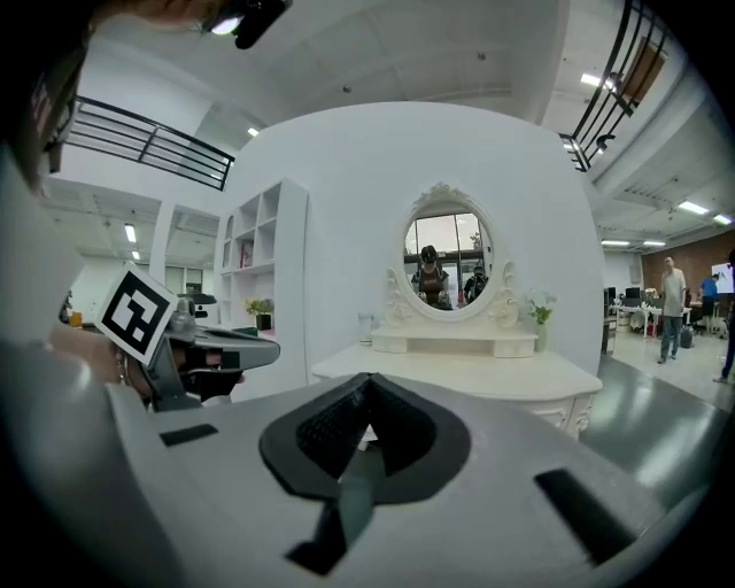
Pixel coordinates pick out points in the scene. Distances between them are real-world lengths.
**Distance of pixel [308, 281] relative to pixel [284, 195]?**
~646 mm

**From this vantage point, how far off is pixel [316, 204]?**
~1215 mm

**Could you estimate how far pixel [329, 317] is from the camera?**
~1104 mm

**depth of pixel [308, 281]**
~1203 mm

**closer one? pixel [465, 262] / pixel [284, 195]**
pixel [465, 262]

